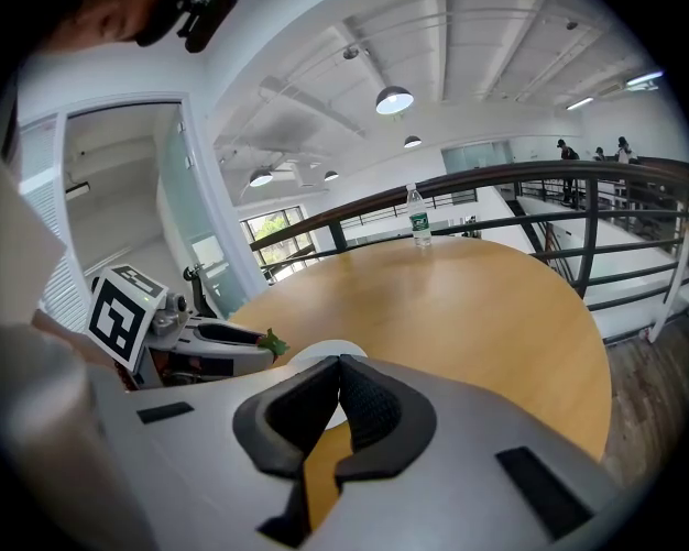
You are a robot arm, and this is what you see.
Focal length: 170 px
Give a pixel on the plate, and its distance along the optical axis in m. Write "none" for anything that's not in the picture.
column 323, row 350, 0.28 m
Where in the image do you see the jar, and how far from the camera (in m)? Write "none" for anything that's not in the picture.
none
What distance separates the spot at pixel column 303, row 135 from the bottle located at column 419, row 230? (Unit: m)
Write "none" for anything that's not in the picture.
5.09 m.
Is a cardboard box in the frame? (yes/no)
No.
